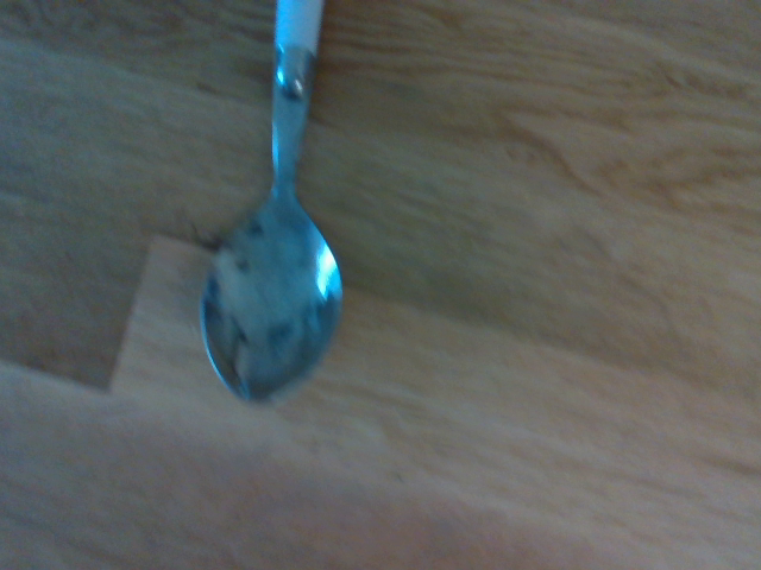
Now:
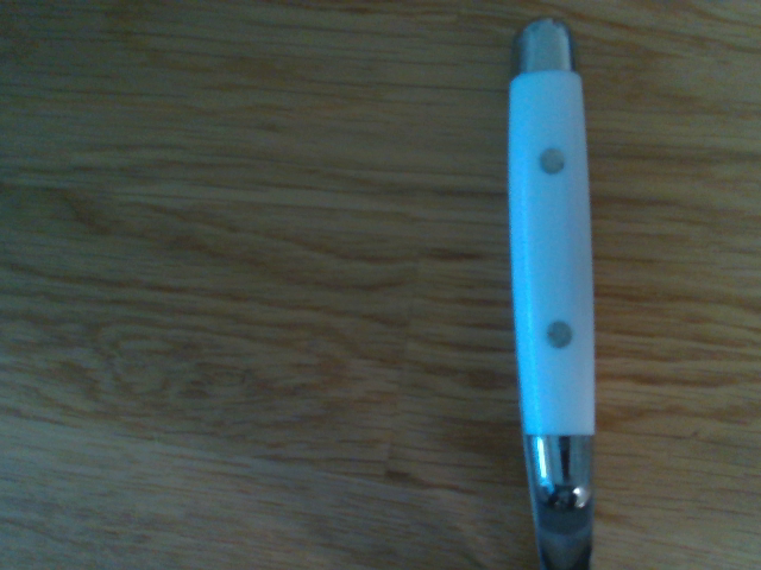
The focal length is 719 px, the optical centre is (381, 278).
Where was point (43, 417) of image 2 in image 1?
out of view
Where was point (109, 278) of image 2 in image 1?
out of view
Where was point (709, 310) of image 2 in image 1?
[405, 11]
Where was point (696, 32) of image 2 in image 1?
out of view
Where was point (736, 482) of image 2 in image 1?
[403, 109]
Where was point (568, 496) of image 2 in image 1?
[292, 85]
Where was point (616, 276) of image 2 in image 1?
out of view
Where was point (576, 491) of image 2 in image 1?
[297, 83]
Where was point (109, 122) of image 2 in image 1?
out of view
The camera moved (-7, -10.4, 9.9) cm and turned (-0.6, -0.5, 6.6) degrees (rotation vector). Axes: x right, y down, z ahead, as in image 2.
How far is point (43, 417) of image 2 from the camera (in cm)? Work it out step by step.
Match in image 1: out of view, so can't triangulate
Depth by eye ~ 15.9 cm
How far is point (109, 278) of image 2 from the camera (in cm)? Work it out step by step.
Match in image 1: out of view, so can't triangulate
Depth by eye ~ 16.2 cm
